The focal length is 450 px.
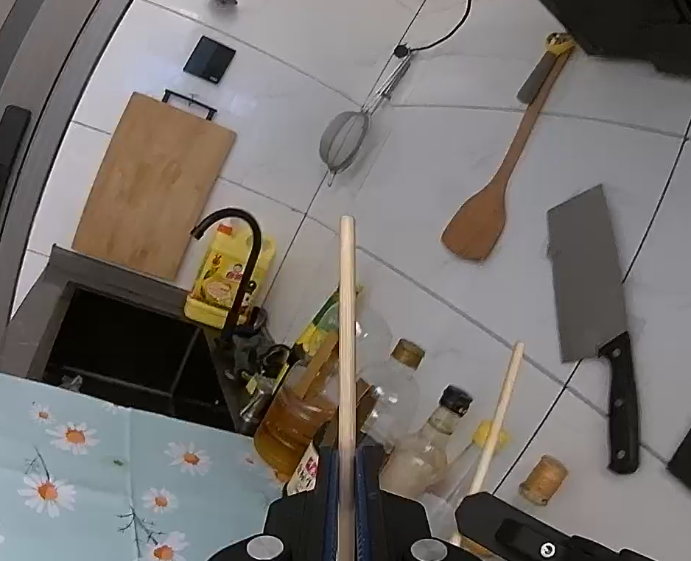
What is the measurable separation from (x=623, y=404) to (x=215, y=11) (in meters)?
1.022

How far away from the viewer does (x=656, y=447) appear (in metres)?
0.304

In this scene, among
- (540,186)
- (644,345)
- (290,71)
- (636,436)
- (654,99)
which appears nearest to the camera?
(636,436)

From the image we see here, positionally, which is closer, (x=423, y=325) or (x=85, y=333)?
(x=423, y=325)

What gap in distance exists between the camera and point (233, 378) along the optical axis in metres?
0.815

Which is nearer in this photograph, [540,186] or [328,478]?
[328,478]

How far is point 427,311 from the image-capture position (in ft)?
2.035

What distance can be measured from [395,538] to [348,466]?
0.034 meters

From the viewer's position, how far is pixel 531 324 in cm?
47.0

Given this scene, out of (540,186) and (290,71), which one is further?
(290,71)

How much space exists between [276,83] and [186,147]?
0.248 m

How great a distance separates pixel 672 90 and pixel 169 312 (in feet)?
3.287

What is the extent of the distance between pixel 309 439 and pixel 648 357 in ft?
1.422

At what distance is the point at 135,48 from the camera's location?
0.816 m

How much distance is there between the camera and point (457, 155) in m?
0.688

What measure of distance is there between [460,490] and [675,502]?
213 mm

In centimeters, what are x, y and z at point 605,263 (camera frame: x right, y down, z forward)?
(25.9, -2.5, 40.3)

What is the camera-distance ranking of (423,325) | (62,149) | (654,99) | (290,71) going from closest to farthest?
(654,99)
(423,325)
(62,149)
(290,71)

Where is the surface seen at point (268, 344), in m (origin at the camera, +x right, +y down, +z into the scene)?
(-0.159, 0.131, 0.921)

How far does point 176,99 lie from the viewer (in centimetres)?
89.1

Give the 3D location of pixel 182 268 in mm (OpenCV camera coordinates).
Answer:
(-376, -35, 1008)

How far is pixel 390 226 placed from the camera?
773mm

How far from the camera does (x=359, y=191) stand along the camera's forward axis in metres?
0.911
